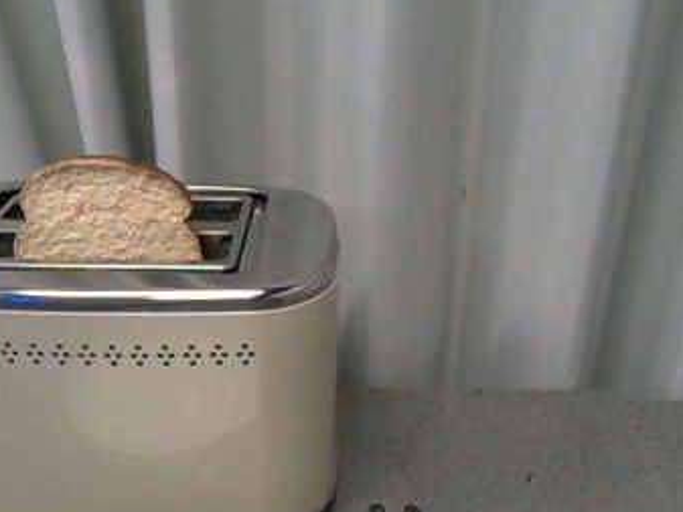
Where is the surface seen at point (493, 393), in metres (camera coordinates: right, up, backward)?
(0.120, -0.110, -0.639)

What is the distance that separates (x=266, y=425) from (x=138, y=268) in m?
0.107

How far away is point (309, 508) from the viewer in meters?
0.464

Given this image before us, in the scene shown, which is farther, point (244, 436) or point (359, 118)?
point (359, 118)

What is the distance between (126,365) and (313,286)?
102 millimetres

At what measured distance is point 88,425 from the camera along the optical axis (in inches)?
16.38

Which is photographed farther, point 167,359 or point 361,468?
point 361,468

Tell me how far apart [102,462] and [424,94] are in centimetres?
32.8

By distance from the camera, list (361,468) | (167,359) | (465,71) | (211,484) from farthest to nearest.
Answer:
(465,71) → (361,468) → (211,484) → (167,359)

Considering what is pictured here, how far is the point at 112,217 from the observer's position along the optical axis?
0.431 metres

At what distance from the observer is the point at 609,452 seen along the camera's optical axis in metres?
0.573

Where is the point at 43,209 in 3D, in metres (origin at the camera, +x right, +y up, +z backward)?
(-0.159, 0.025, -0.427)

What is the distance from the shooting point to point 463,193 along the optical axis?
629 mm

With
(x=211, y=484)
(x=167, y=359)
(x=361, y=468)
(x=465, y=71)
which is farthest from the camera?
(x=465, y=71)

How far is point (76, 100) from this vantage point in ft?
1.834

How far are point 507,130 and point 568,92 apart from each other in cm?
5.6

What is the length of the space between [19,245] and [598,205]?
0.384 meters

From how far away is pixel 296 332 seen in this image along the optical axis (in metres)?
0.407

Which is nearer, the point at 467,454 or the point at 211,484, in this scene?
the point at 211,484

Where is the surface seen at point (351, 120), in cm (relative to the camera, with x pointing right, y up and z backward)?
(0.7, 9.4, -58.0)

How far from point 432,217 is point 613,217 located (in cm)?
13.0

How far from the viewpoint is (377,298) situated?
0.619 metres

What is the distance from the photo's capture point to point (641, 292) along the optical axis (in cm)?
65.4
